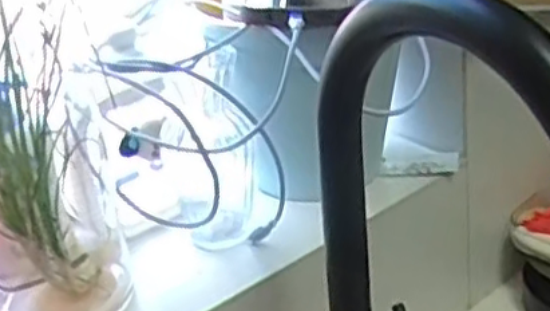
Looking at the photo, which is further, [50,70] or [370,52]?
[50,70]

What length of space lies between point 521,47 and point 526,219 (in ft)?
1.588

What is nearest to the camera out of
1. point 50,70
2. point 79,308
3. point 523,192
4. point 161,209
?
point 50,70

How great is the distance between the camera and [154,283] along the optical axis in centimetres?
62.1

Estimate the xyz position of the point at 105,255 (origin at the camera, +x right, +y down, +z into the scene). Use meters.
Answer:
(-0.125, 0.073, 0.630)

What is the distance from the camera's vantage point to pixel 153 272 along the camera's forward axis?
62.7 centimetres

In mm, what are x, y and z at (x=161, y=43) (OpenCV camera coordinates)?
(-88, -87, 648)

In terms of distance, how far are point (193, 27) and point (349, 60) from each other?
0.249 metres

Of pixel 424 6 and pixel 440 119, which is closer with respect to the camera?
pixel 424 6

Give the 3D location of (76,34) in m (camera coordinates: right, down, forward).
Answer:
(-0.124, -0.076, 0.529)

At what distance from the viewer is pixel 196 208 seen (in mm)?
640

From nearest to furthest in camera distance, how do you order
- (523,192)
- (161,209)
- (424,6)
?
1. (424,6)
2. (161,209)
3. (523,192)

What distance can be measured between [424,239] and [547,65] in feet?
1.369

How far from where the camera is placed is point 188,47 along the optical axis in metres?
0.639

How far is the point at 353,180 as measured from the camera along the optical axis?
491mm

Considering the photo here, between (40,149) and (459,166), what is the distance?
14.38 inches

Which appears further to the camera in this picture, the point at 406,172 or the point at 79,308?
the point at 406,172

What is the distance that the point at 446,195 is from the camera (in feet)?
2.368

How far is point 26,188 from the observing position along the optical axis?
1.729ft

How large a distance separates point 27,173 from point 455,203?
38.2 cm

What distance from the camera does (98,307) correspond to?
0.597 meters

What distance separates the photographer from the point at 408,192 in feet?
2.356

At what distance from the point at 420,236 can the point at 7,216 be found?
1.149 feet
